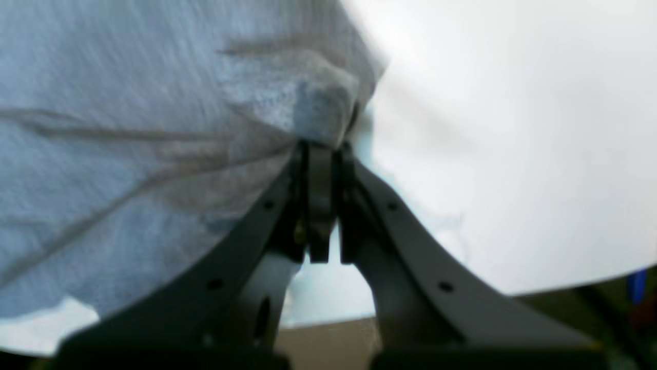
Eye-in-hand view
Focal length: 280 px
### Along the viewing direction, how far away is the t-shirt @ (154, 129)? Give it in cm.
15.0 centimetres.

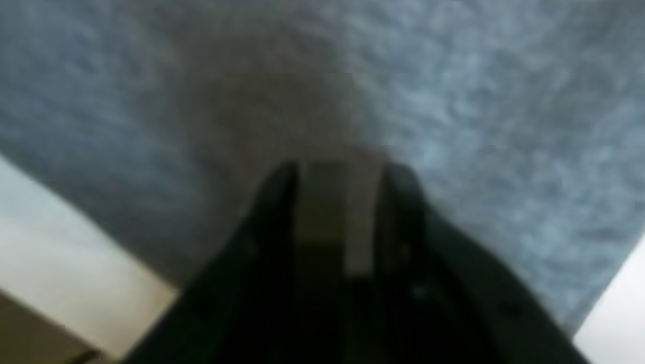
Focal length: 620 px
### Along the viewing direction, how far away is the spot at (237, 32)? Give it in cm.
15.4 centimetres.

